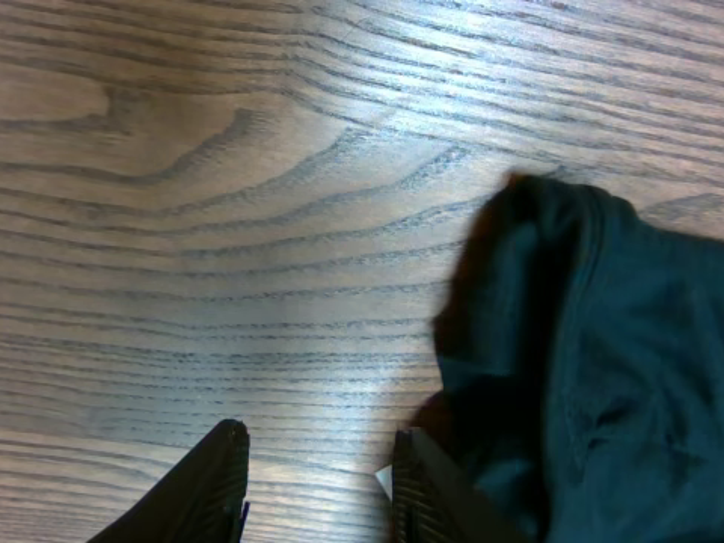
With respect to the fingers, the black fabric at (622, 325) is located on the right.
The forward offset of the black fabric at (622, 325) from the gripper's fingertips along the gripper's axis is 6.2 cm.
